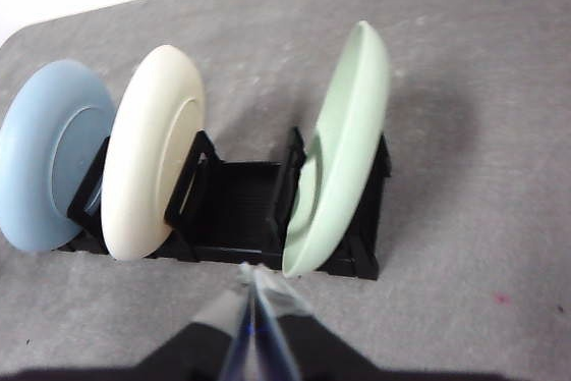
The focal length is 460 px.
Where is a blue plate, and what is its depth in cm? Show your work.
Pixel: (47, 156)
Endpoints: (19, 249), (76, 61)
Apparent size = √((76 - 19)² + (249 - 61)²) = 196 px
True size ≈ 18.8 cm
Depth = focal length × true size / apparent size = 460 × 18.8 / 196 = 44.1 cm
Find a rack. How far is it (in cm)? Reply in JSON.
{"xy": [235, 207], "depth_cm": 48.4}
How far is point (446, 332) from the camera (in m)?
0.342
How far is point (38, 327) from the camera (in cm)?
49.0
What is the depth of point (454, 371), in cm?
32.6
